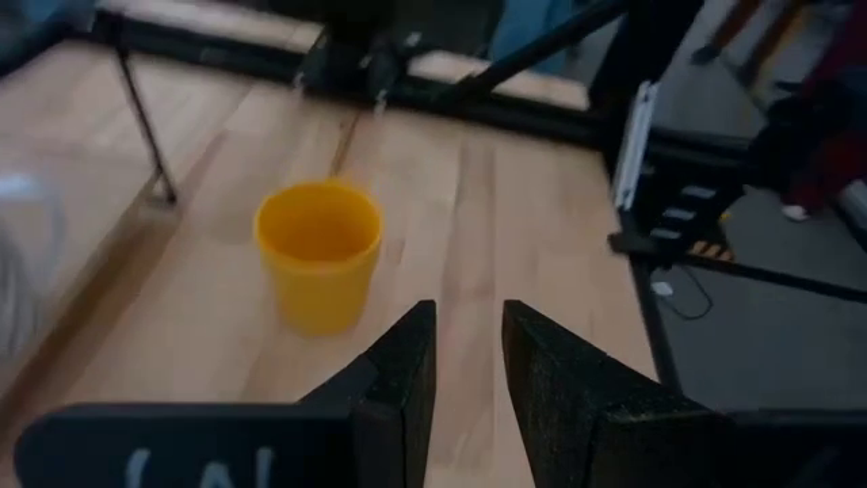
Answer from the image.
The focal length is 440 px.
[request] After swapping the yellow mug located at (317, 224) with the handle located at (22, 189), is the handle located at (22, 189) on the left or right side of the yellow mug located at (317, 224), as seen by the camera?
[reply] Right
[request] Suppose the handle located at (22, 189) stays put and the yellow mug located at (317, 224) is blown away from it. Would the yellow mug located at (317, 224) drift to the right in the photo?
[reply] Yes
[request] If the camera were focused on the handle located at (22, 189), would switching to the yellow mug located at (317, 224) mean focusing farther away?
[reply] Yes
[request] If the handle located at (22, 189) and the yellow mug located at (317, 224) were slid sideways until both sat on one line of sight from the camera, which would be hidden behind the other, the handle located at (22, 189) or the yellow mug located at (317, 224)?
[reply] The yellow mug
